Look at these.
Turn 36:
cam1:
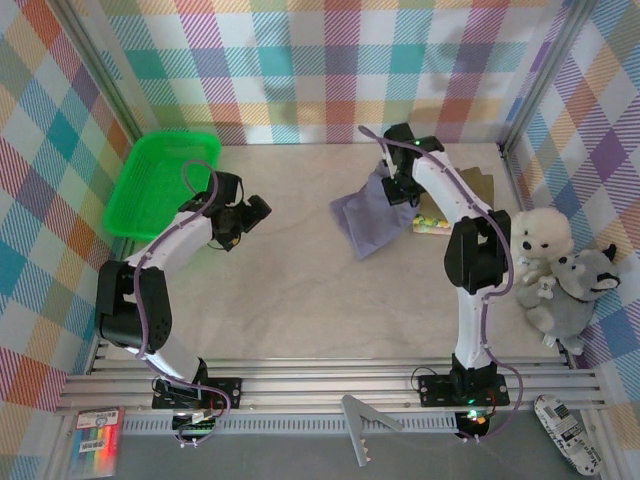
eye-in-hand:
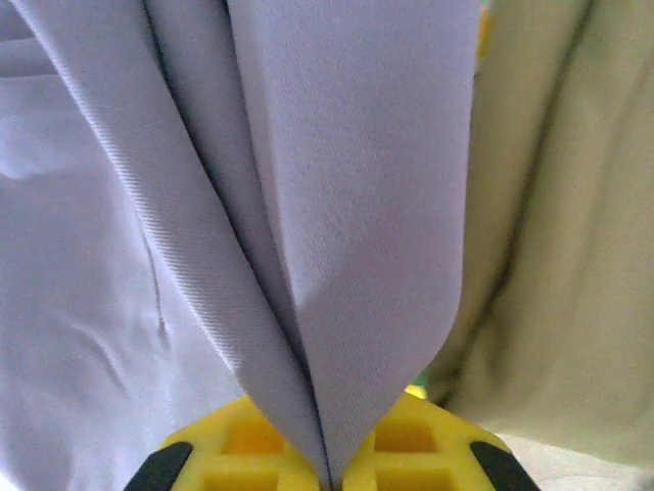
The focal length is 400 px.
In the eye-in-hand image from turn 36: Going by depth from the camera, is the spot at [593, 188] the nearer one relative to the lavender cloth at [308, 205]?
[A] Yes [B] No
B
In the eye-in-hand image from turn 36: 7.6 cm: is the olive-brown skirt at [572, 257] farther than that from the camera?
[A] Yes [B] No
A
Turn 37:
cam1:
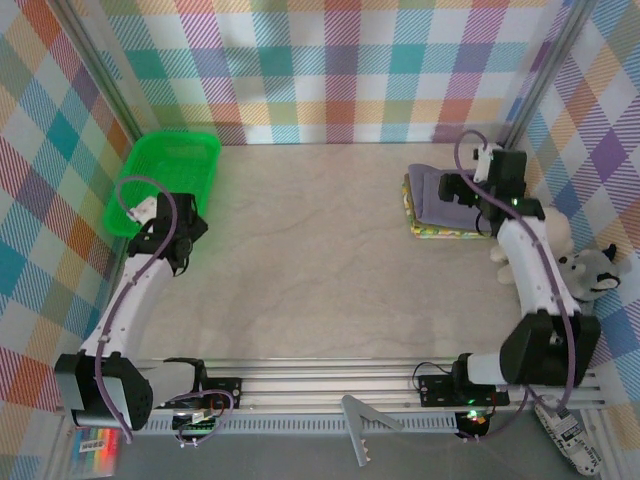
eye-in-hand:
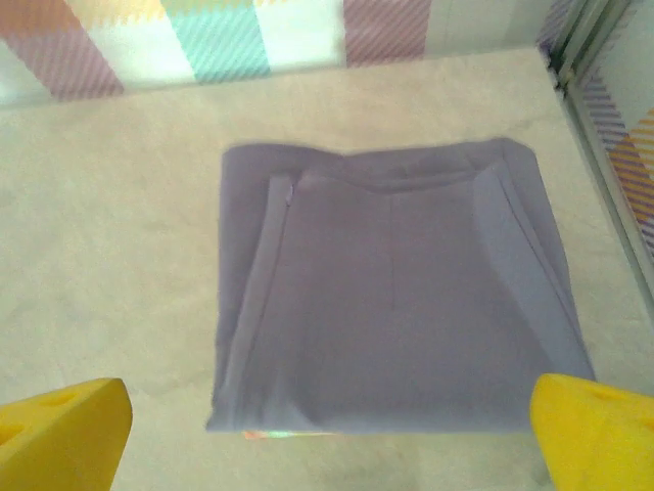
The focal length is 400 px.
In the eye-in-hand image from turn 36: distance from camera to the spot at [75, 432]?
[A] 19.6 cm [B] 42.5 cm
A
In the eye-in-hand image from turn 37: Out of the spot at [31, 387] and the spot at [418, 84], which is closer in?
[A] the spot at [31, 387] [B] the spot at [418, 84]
A
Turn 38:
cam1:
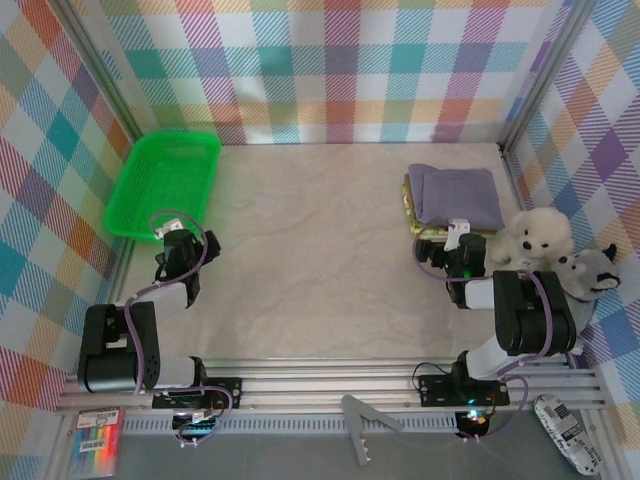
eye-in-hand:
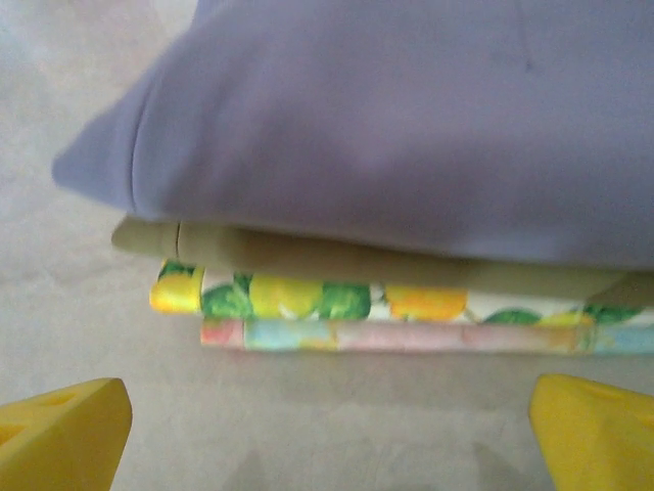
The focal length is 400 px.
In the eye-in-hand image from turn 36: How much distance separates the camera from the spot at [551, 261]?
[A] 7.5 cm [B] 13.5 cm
B
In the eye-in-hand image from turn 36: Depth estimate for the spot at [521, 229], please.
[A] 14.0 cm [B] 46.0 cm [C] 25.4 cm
A
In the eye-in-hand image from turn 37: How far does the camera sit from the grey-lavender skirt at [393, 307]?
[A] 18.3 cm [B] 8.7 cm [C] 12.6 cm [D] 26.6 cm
D
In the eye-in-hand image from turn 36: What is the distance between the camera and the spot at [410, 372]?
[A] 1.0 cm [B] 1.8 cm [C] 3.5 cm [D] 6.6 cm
D
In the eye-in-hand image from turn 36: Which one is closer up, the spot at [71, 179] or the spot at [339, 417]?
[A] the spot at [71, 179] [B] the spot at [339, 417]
B
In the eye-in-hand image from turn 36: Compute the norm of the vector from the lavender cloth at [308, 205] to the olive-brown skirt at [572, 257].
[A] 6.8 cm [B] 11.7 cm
B
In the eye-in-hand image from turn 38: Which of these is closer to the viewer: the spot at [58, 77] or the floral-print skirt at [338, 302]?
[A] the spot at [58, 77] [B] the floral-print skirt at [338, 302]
B
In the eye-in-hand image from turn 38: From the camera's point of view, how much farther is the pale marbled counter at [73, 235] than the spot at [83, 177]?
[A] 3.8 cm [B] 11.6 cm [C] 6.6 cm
B
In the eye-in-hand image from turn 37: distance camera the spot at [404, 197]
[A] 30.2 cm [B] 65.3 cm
A
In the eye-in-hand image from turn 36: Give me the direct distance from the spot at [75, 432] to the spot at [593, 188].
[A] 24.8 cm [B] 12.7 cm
A
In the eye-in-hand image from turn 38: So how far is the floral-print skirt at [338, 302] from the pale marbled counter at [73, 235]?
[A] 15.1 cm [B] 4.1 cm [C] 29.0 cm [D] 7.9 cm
A
